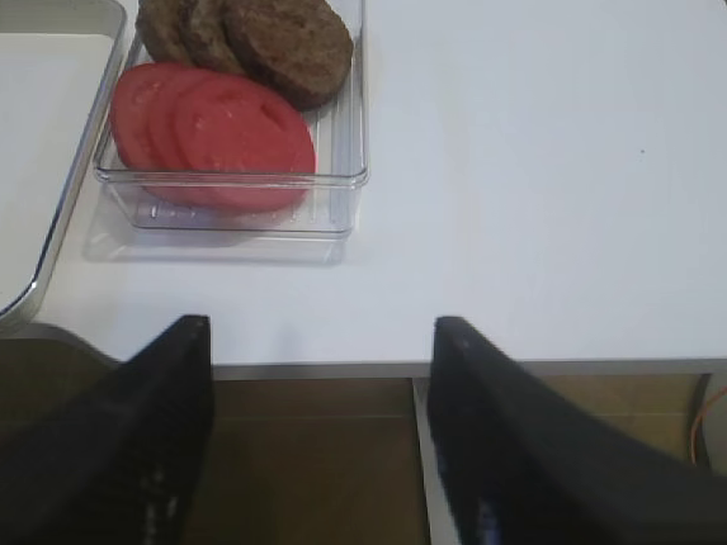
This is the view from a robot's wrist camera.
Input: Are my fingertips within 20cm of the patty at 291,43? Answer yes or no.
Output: no
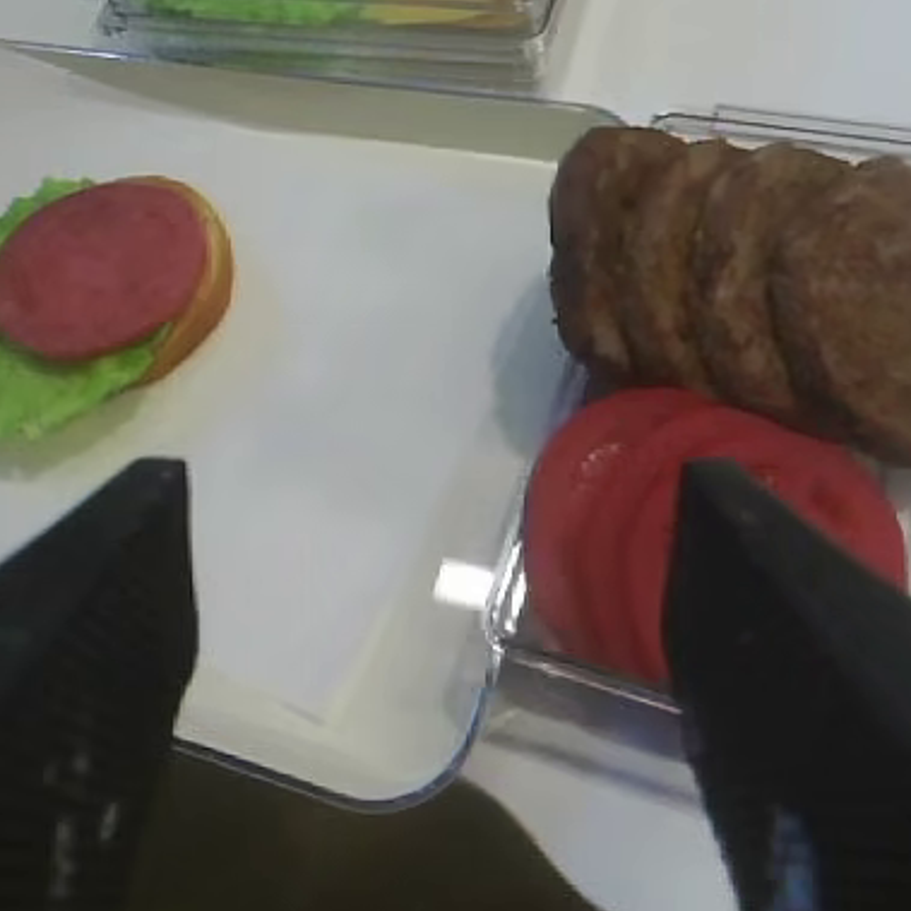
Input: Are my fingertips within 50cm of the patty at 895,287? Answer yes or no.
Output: yes
